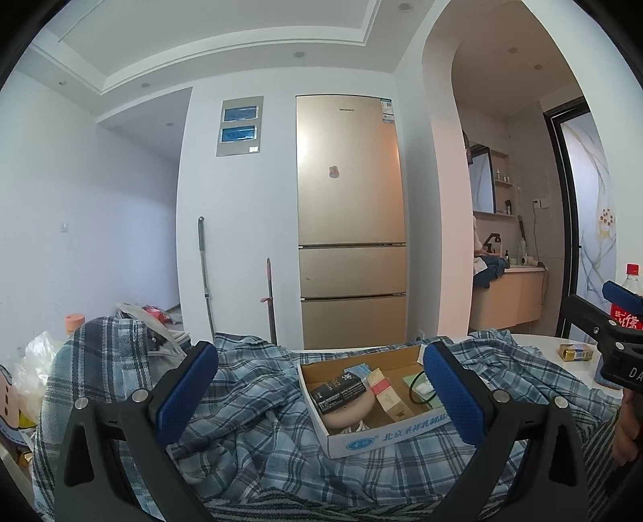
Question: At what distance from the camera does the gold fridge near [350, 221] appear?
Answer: 113.9 centimeters

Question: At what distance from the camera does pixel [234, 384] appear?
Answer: 34.5 centimeters

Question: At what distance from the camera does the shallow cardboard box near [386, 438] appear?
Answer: 22.2 centimeters

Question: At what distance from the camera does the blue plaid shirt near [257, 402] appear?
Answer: 28.8 centimeters

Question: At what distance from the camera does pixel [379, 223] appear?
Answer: 114.7 centimeters

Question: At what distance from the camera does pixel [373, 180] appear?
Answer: 112.6 centimeters

